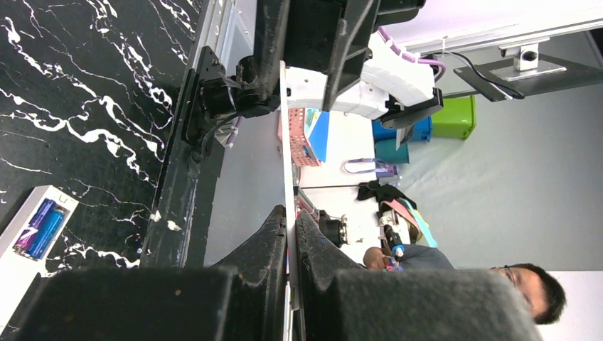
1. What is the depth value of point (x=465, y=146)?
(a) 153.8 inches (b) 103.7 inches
b
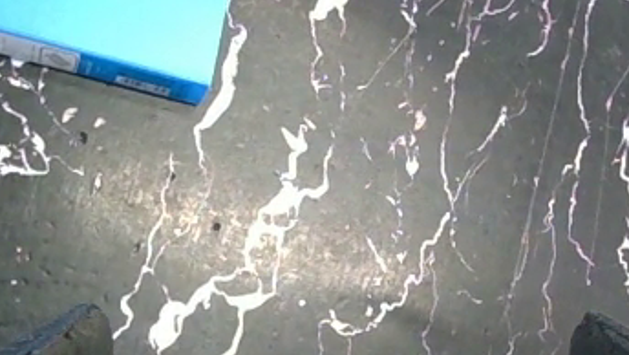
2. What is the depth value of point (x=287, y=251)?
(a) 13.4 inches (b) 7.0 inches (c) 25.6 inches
a
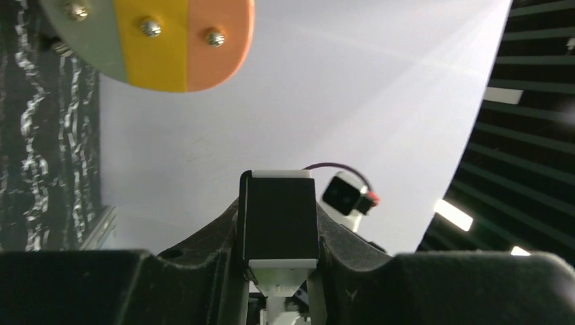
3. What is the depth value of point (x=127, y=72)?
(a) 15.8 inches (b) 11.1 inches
a
